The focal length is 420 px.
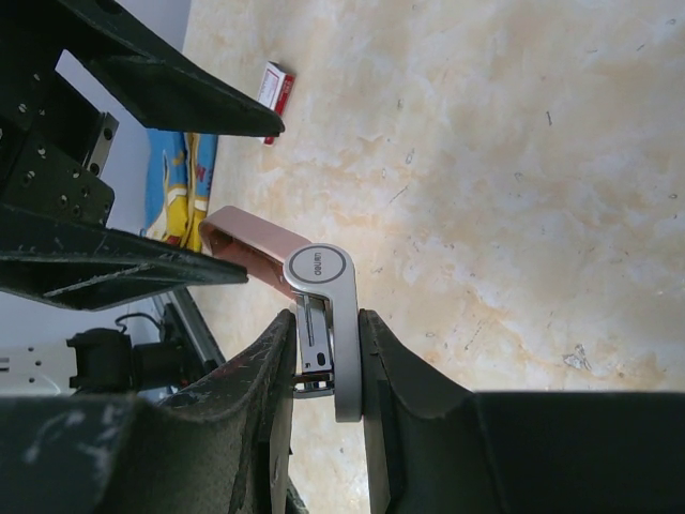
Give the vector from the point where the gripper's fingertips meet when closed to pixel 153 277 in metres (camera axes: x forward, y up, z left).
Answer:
(0.031, 0.013, 0.078)

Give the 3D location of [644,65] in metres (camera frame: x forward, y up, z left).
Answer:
(0.176, 0.083, -0.128)

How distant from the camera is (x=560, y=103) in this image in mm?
203

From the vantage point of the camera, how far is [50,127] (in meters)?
0.184

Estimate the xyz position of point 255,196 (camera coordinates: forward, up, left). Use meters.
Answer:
(0.442, 0.067, 0.092)

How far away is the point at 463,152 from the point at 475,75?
4.4 cm

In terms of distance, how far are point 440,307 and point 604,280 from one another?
9.3 cm

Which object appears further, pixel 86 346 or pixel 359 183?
pixel 86 346

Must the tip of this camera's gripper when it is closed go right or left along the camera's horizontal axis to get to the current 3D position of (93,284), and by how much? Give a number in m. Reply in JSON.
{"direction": "left", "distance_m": 0.104}

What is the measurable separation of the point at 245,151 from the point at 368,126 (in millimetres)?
198

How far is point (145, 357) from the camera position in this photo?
0.550 meters

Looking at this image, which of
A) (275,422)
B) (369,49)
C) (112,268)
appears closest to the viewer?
(275,422)

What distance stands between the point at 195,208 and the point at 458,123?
0.393m

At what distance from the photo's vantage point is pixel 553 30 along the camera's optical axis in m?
0.204

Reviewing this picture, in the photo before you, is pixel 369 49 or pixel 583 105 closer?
pixel 583 105

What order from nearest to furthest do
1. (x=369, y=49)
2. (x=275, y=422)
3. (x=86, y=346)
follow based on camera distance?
(x=275, y=422) → (x=369, y=49) → (x=86, y=346)

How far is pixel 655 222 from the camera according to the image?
17.3 centimetres

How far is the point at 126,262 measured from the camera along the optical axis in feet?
0.497

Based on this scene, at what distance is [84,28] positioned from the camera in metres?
0.156

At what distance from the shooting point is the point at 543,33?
8.21 inches

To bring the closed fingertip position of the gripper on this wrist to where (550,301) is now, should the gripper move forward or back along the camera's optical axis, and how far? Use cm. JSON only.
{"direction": "forward", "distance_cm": 5.8}

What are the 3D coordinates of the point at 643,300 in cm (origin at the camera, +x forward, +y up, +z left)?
(17.6, -1.7, -12.8)

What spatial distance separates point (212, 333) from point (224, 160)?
21.6cm

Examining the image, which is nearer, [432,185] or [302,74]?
[432,185]

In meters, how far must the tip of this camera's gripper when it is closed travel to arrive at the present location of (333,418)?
0.220

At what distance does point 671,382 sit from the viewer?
0.555ft

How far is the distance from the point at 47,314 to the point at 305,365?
2.732 feet
